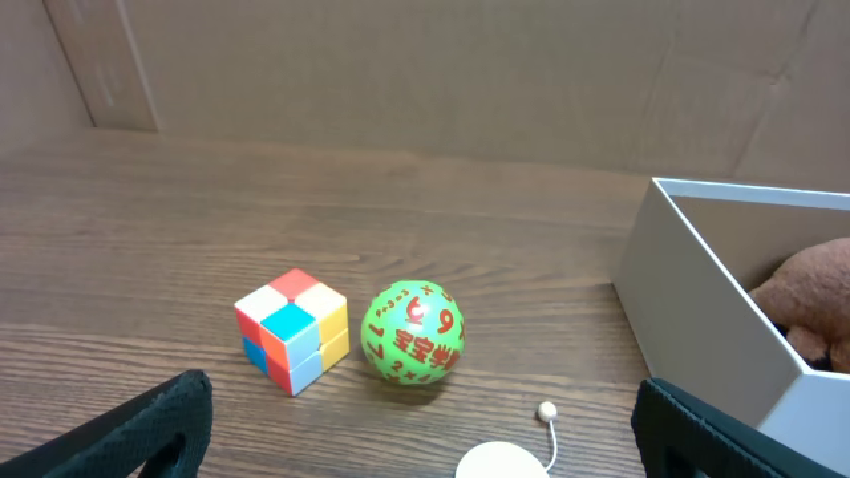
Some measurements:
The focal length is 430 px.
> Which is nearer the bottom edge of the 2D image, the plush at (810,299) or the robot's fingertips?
The robot's fingertips.
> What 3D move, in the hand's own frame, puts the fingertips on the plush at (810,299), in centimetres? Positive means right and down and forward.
26.9, 9.6, 18.0
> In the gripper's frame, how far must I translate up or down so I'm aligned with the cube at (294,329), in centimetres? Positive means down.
8.3
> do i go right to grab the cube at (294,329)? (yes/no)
No.
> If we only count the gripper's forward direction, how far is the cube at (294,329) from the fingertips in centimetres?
12.9
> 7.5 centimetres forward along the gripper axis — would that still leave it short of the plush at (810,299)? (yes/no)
Yes.
